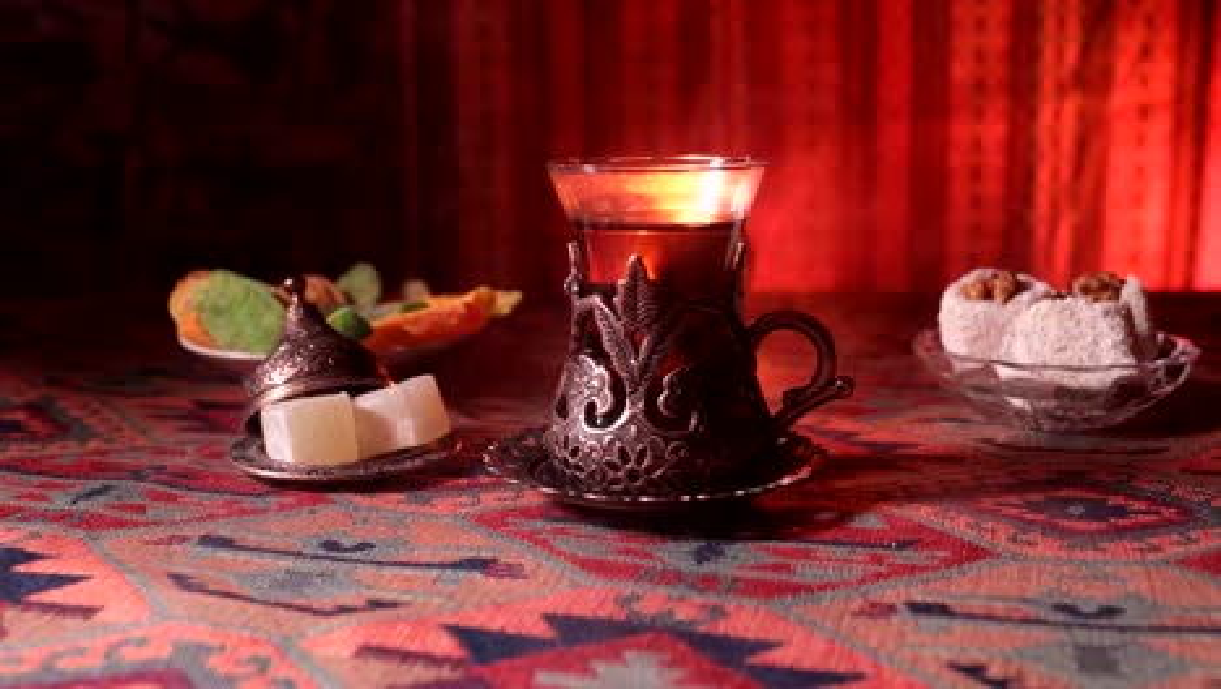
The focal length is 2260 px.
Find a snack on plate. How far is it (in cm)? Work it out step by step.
Location: (337, 301)
Edge pixels: (170, 309), (510, 311)
Span in pixels = sqrt((510 - 170)^2 + (311 - 309)^2) = 340 px
True span: about 14.0 cm
Depth = focal length * true span / span in pixels = 2260 * 14.0 / 340 = 93.1 cm
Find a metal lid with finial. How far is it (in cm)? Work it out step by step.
Location: (309, 361)
Edge pixels: (246, 387), (358, 343)
Span in pixels = sqrt((358 - 246)^2 + (387 - 343)^2) = 120 px
True span: about 4.3 cm
Depth = focal length * true span / span in pixels = 2260 * 4.3 / 120 = 81.0 cm
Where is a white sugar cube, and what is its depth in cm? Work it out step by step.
Location: (400, 416)
Edge pixels: (358, 429), (444, 403)
Span in pixels = sqrt((444 - 358)^2 + (429 - 403)^2) = 90 px
True span: about 3.1 cm
Depth = focal length * true span / span in pixels = 2260 * 3.1 / 90 = 77.8 cm
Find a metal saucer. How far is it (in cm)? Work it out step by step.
Location: (551, 481)
Edge pixels: (483, 465), (810, 476)
Span in pixels = sqrt((810 - 483)^2 + (476 - 465)^2) = 327 px
True span: about 10.8 cm
Depth = focal length * true span / span in pixels = 2260 * 10.8 / 327 = 74.6 cm
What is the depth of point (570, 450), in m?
0.73
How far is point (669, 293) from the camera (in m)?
0.71
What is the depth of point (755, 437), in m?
0.72
